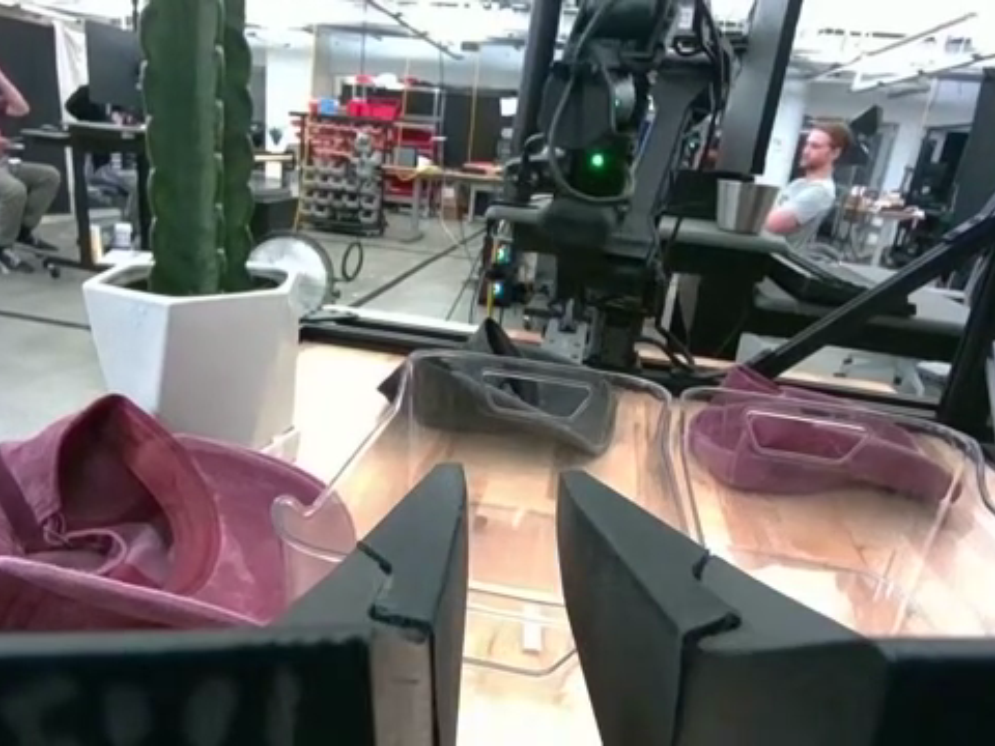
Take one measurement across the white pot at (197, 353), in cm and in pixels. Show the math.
Real size: about 12.6 cm
Edge pixels: (98, 356), (294, 363)
Size in pixels = sqrt((294 - 98)^2 + (363 - 356)^2) = 196 px
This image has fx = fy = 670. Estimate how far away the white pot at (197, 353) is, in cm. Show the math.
Depth = focal length * real size / size in pixels = 670 * 12.6 / 196 = 43.1 cm
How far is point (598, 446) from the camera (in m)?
0.508
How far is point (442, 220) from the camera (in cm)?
462.1
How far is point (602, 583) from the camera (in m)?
0.082
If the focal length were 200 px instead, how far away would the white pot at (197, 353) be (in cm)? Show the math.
Depth = focal length * real size / size in pixels = 200 * 12.6 / 196 = 12.9 cm
